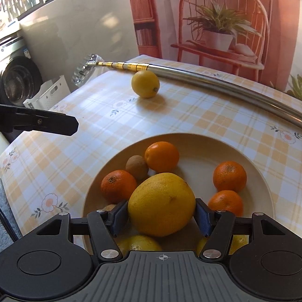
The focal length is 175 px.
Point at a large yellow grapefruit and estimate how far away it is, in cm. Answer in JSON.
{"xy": [161, 204], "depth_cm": 11.4}
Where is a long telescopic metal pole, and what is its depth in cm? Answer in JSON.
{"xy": [215, 80], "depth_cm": 31.3}
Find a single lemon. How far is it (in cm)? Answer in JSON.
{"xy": [145, 84], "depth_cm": 30.4}
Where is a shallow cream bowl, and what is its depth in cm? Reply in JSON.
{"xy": [257, 173], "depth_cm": 17.2}
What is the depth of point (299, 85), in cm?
46.6
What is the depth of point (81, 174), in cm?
23.2
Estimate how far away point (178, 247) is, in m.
0.156
